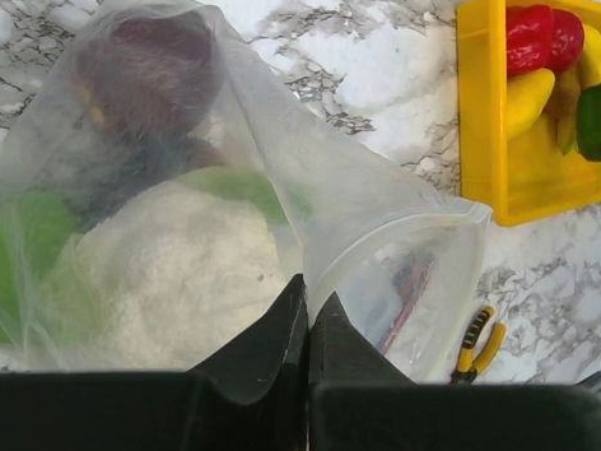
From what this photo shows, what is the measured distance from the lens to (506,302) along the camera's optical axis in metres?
0.623

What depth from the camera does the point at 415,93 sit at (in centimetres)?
49.2

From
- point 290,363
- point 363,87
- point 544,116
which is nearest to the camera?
point 290,363

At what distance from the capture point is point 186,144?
25.8 cm

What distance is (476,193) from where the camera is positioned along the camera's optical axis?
1.718 feet

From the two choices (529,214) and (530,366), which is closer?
(529,214)

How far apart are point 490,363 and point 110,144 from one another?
0.537 meters

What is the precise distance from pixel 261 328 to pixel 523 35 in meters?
0.503

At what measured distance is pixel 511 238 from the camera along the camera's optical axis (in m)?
0.619

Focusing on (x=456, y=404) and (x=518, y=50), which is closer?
(x=456, y=404)

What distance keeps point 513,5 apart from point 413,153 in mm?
192

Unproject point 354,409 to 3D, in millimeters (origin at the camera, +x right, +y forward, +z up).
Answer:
(4, 33, -12)

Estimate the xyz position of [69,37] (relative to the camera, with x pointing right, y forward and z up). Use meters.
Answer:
(-0.139, 0.310, 0.114)

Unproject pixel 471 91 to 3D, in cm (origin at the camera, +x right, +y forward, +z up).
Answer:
(17.9, 51.2, 14.1)

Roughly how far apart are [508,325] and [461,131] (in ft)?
0.886

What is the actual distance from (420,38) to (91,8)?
0.310 m

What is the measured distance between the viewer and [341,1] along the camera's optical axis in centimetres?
42.9

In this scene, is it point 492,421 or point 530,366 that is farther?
point 530,366

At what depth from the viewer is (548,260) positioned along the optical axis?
681mm

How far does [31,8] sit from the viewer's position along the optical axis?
0.297 m

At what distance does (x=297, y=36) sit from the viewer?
40.5 centimetres

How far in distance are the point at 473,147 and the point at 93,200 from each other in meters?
0.399

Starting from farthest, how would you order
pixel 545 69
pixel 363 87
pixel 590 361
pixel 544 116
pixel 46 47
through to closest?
pixel 590 361
pixel 544 116
pixel 545 69
pixel 363 87
pixel 46 47
